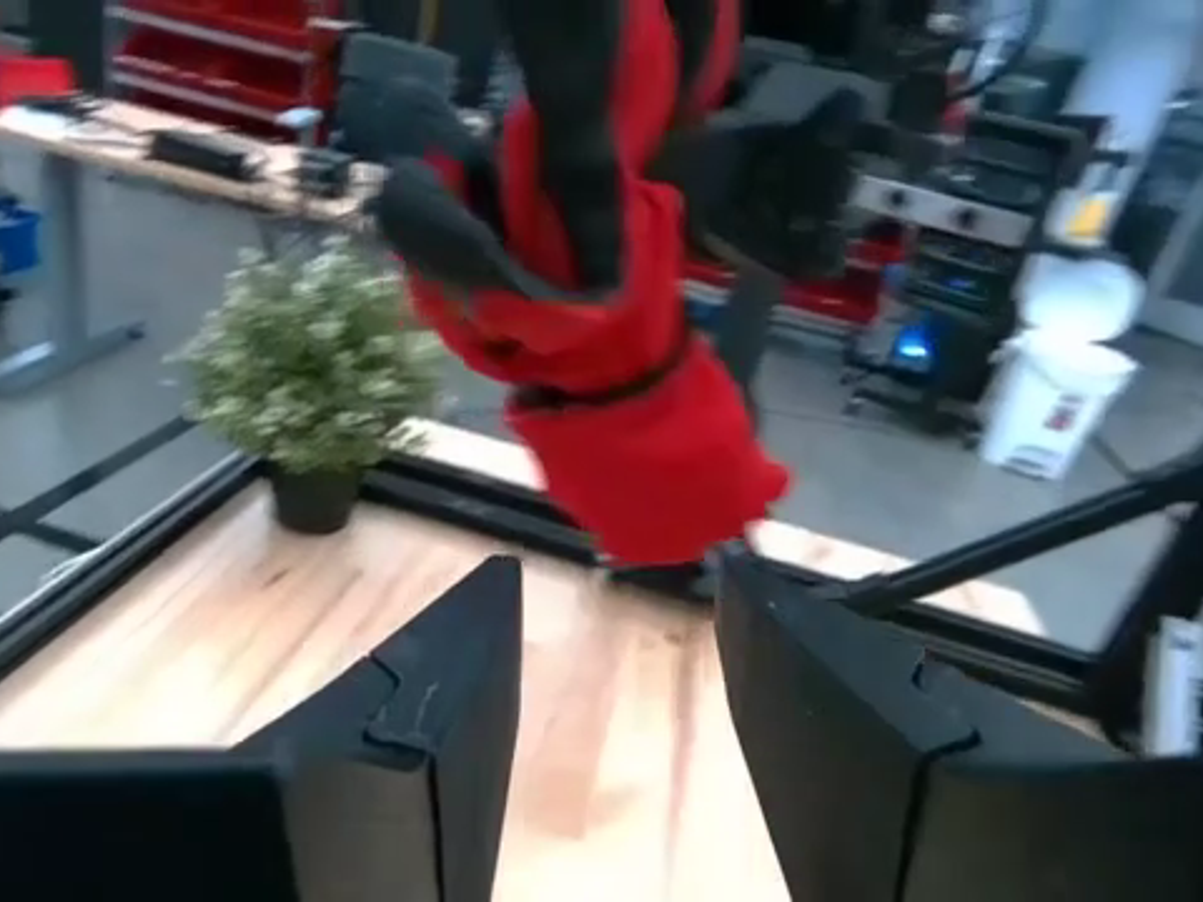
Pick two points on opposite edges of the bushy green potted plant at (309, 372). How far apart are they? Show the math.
Physical span ~ 15.9 cm
Edge pixels: (224, 303), (401, 447)
Apparent span = sqrt((401 - 224)**2 + (447 - 303)**2) = 228 px
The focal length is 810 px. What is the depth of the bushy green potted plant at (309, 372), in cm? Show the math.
Depth = focal length * physical span / apparent span = 810 * 15.9 / 228 = 56.5 cm
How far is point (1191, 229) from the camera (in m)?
4.517
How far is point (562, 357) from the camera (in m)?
0.216
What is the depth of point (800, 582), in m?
0.706
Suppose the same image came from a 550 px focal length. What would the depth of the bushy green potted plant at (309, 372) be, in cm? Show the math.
Depth = focal length * physical span / apparent span = 550 * 15.9 / 228 = 38.4 cm
